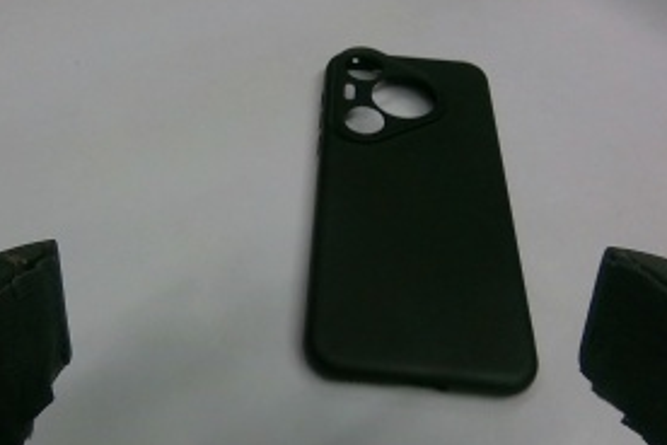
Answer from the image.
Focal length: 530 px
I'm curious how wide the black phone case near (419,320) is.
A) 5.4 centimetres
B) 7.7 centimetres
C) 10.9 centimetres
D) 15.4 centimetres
B
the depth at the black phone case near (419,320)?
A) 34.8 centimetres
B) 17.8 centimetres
B
